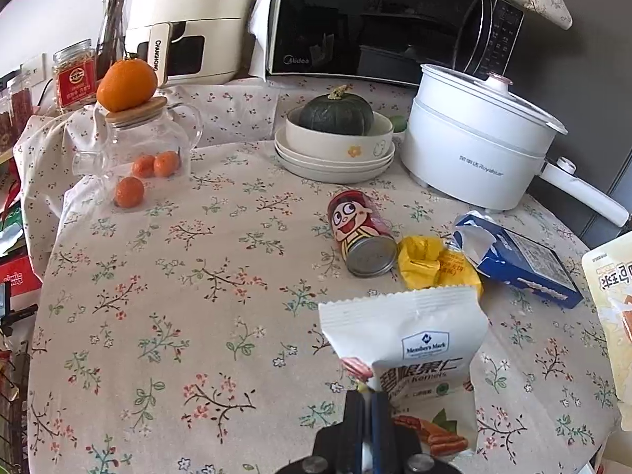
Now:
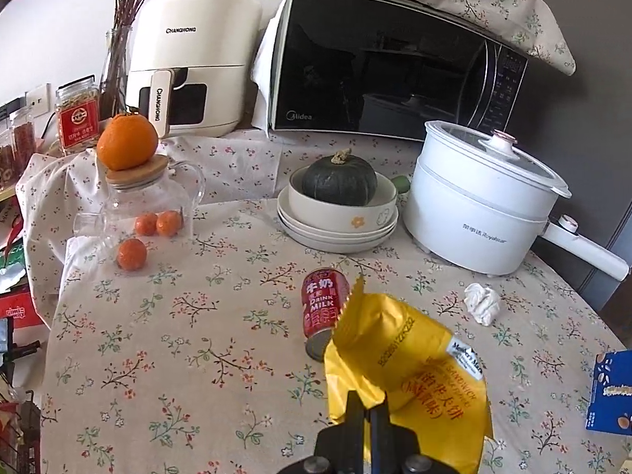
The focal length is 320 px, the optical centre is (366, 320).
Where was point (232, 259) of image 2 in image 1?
[229, 191]
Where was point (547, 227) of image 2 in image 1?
[545, 167]
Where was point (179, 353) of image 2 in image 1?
[172, 274]
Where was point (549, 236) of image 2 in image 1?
[547, 176]
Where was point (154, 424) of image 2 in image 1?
[143, 341]
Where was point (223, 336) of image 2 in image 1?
[218, 256]
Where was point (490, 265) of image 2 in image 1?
[488, 199]
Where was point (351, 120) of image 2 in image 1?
[348, 66]
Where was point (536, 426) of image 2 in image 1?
[540, 351]
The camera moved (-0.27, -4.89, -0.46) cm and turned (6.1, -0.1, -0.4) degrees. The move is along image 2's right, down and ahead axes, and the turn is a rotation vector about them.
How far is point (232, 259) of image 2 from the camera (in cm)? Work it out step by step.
Match in image 1: (229, 191)
Lens distortion: too large to triangulate
Depth by eye ≈ 37.8 cm
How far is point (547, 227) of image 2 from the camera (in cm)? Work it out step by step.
Match in image 1: (545, 167)
Lens distortion: too large to triangulate
Depth by eye ≈ 44.6 cm
